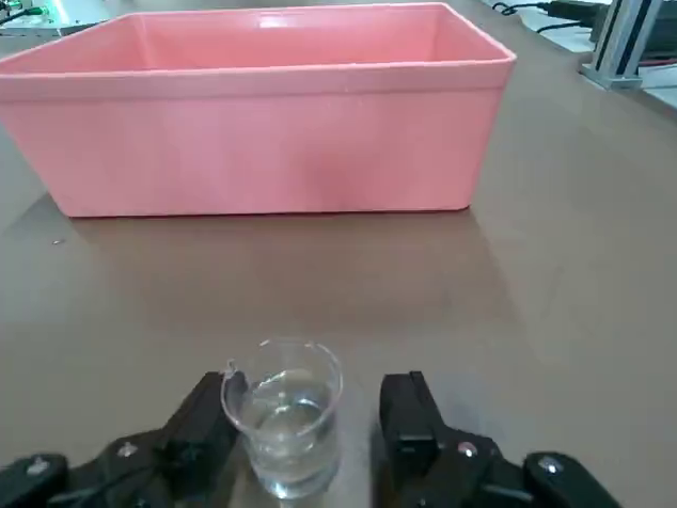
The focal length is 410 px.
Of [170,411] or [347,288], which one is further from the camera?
[347,288]

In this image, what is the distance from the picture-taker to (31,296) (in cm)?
24.0

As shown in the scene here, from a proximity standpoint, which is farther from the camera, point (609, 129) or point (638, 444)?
point (609, 129)

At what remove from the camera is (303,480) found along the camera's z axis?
146 mm

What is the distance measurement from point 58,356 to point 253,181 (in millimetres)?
150

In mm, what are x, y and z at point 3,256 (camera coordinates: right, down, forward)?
(-221, 2, 272)

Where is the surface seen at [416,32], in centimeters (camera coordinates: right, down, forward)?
(8.0, -22.7, 42.3)

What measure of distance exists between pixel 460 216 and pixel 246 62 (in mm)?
300

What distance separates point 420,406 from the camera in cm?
12.2

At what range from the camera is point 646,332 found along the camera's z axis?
20.3 cm

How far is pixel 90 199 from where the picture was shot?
29.1cm

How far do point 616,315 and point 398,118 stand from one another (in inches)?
6.34

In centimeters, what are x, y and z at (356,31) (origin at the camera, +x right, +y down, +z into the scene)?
(1.8, -22.9, 42.4)

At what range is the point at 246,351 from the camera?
203 millimetres

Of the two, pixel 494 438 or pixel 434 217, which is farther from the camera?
pixel 434 217

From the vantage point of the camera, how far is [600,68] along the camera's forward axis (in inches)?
20.95

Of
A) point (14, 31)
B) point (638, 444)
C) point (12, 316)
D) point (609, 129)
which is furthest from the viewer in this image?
point (14, 31)

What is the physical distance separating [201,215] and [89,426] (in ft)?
0.530

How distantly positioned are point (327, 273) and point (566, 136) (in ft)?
0.989

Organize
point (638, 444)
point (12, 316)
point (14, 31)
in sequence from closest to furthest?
1. point (638, 444)
2. point (12, 316)
3. point (14, 31)

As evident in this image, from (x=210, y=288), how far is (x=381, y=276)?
0.100 meters

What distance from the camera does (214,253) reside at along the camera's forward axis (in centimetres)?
26.6

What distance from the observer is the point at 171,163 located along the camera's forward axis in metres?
0.270
